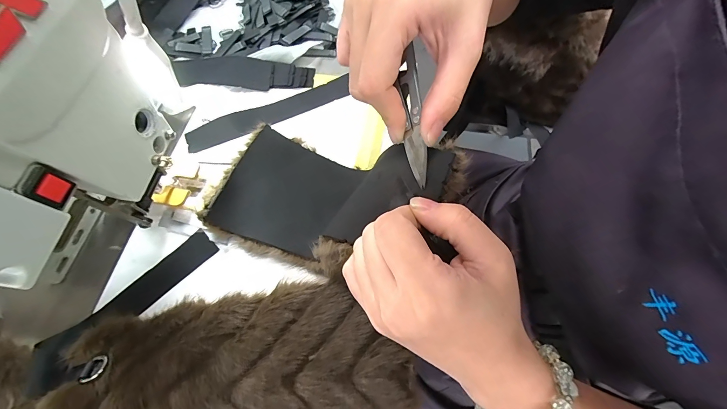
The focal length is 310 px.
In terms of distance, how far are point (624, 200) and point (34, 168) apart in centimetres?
33.7

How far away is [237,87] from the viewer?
1.206 ft

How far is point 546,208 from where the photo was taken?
25.3 centimetres

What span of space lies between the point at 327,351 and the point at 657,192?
23.8 cm

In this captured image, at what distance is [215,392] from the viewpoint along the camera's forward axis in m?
0.225

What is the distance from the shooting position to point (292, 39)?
0.380m

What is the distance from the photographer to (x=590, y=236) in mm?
216

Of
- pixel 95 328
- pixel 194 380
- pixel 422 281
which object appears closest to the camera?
pixel 422 281

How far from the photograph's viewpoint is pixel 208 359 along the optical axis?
234mm

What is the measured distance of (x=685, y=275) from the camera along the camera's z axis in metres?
0.161

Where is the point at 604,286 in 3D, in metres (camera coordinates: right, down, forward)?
(0.161, 0.055, 0.207)

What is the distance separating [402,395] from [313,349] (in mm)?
75

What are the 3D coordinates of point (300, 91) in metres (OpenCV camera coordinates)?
(-0.076, -0.135, 0.373)

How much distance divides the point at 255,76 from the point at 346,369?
0.330 m

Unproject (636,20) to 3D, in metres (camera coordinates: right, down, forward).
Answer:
(0.183, -0.123, 0.208)

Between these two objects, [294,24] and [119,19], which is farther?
[294,24]

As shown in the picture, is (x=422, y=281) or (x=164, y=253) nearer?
(x=422, y=281)

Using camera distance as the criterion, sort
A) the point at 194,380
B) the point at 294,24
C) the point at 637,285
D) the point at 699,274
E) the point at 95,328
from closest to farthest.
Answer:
the point at 699,274, the point at 637,285, the point at 194,380, the point at 95,328, the point at 294,24

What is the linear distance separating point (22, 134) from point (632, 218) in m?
0.332

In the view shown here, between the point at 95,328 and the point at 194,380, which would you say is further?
the point at 95,328

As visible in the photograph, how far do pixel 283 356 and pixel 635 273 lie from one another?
24.4cm

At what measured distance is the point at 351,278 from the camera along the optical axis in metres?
0.177

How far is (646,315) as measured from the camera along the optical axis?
0.592 feet
